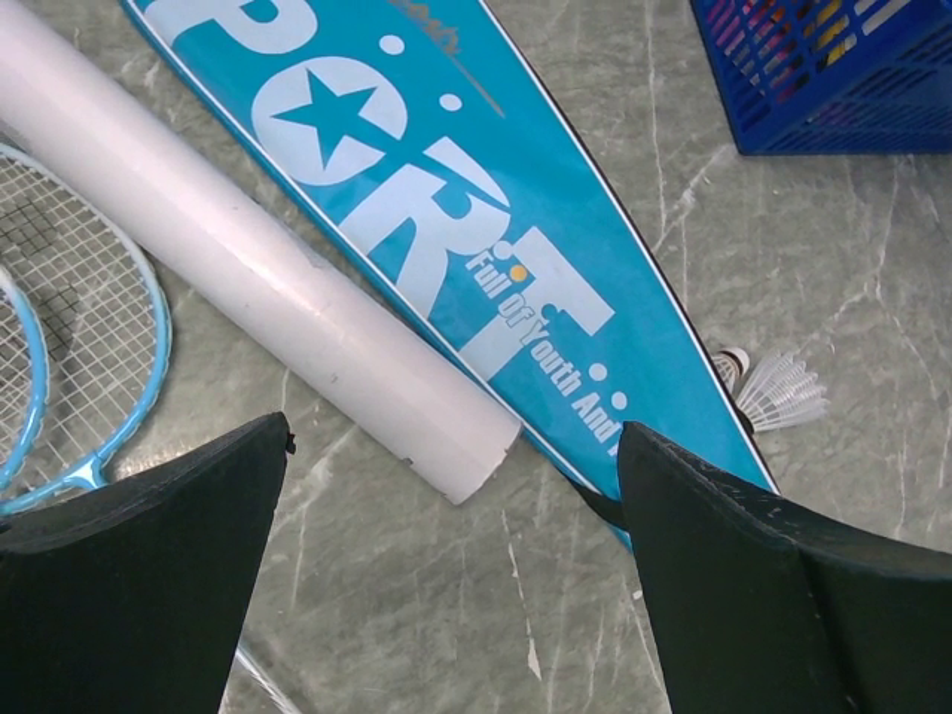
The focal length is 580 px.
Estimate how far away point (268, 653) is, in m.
0.33
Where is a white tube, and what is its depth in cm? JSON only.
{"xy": [70, 115], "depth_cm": 31.3}
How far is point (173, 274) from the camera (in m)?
0.37
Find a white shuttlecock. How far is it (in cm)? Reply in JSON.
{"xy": [781, 394], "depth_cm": 42.3}
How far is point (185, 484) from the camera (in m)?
0.10
